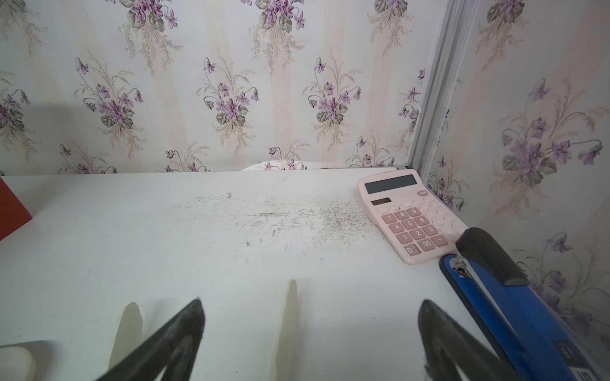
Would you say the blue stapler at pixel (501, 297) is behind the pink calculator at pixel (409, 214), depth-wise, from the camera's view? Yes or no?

No

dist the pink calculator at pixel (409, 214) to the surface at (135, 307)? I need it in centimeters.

35.8

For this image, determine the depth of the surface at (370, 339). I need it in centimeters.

20.0

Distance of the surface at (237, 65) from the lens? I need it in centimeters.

44.0

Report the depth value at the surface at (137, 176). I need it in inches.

18.3

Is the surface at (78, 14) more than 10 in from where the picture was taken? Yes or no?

Yes

